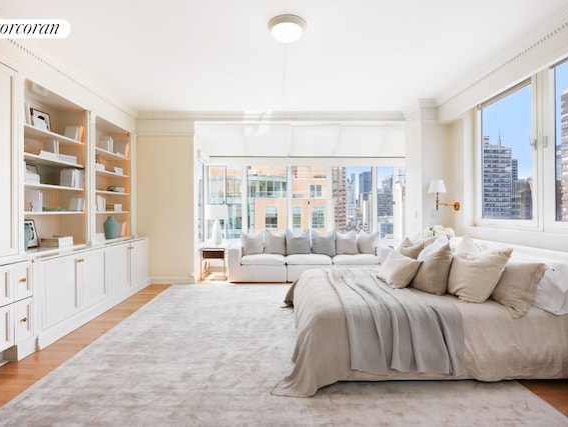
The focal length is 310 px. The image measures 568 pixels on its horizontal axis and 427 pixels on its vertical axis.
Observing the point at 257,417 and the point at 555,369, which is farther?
the point at 555,369

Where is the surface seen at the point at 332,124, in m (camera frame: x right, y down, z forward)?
(0.86, -1.56, 5.49)

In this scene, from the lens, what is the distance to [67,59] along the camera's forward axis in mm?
3235

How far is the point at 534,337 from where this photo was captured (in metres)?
2.16

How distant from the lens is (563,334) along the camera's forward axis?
7.09 ft

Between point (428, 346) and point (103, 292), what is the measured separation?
3.57 meters

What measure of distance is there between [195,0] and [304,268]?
402cm

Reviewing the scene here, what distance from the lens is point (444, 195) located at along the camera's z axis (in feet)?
14.8

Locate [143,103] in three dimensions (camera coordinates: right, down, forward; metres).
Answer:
(-2.10, -1.64, 4.65)

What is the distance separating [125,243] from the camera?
14.1 feet

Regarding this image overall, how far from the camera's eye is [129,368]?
2.36m

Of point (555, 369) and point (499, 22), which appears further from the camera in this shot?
point (499, 22)

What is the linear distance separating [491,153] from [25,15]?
4905mm

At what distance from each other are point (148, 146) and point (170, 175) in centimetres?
59

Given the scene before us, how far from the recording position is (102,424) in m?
1.74

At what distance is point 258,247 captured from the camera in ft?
18.5

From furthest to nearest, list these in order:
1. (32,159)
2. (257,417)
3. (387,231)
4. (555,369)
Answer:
(387,231) → (32,159) → (555,369) → (257,417)

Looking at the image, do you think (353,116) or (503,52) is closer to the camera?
(503,52)

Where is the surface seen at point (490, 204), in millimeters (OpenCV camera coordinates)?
(2545, -112, 3873)

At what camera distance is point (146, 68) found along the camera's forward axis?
11.4ft

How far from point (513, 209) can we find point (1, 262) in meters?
4.85

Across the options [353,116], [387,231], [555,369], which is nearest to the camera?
[555,369]

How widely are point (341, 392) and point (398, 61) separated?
10.5 feet
